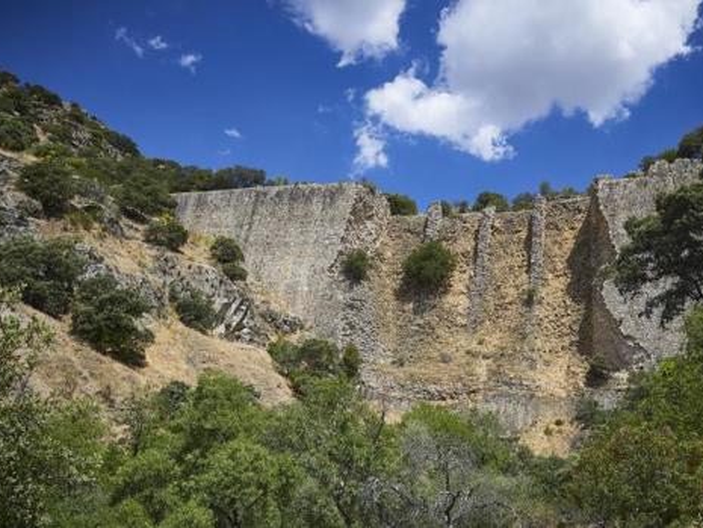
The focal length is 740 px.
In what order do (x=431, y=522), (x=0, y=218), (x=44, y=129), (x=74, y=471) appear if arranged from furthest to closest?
(x=44, y=129) > (x=0, y=218) > (x=431, y=522) > (x=74, y=471)

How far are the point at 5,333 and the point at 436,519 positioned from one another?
804cm

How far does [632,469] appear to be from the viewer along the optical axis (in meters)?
11.2

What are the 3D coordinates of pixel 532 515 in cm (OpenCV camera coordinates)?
(418, 579, 1678)

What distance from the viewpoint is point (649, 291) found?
28.0m

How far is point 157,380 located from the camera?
24029 mm

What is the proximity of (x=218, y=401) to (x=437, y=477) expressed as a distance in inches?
197

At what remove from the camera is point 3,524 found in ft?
30.7

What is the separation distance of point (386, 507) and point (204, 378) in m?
5.52

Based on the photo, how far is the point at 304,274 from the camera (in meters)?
35.1

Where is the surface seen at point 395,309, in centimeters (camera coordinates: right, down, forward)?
(211, 218, 3537)

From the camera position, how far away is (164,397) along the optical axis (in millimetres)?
21156

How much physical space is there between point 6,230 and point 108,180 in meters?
14.2

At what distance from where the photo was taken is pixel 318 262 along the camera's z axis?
115 feet

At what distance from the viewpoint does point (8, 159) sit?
30758 mm

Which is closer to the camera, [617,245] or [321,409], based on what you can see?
[321,409]

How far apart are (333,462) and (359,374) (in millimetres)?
16598

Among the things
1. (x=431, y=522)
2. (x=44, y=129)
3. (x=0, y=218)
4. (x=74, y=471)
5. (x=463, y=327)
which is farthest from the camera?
(x=44, y=129)

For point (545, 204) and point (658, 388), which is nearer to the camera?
point (658, 388)

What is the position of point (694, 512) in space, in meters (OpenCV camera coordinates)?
(5.08, 3.67, 10.63)

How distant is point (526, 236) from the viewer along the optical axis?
3477cm

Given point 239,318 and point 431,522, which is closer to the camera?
point 431,522

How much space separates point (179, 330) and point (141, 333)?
9.99 ft
